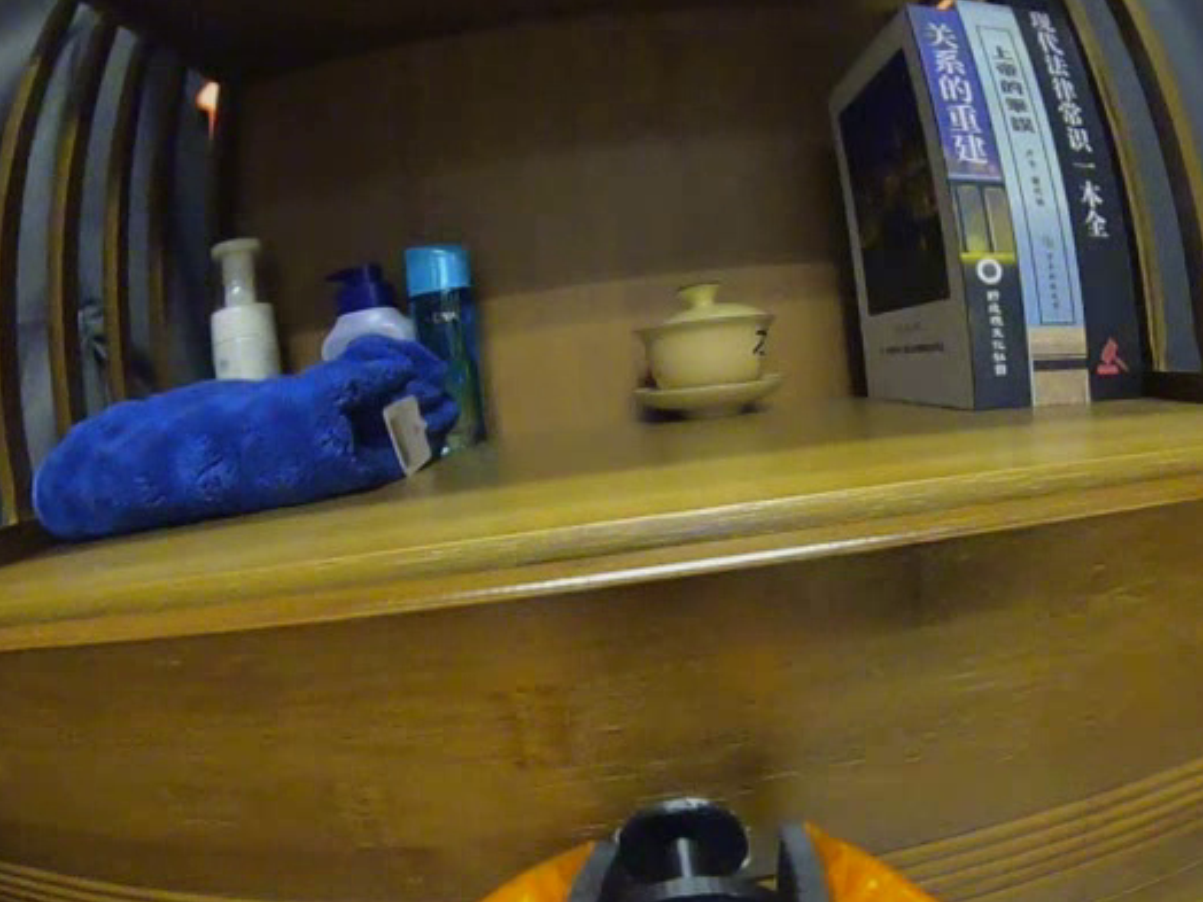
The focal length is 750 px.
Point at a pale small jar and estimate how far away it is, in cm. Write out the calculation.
Location: (708, 345)
Edge pixels: (639, 336), (765, 336)
Apparent size = 765 - 639 = 126 px
Physical size ~ 7.4 cm
Depth = focal length * physical size / apparent size = 750 * 7.4 / 126 = 44.0 cm
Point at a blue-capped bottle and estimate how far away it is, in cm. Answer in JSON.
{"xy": [441, 304], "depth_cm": 42.5}
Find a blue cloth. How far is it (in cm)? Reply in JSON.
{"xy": [216, 448], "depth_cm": 24.7}
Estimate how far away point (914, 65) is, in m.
0.289
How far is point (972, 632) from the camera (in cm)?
17.2
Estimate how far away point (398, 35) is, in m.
0.408
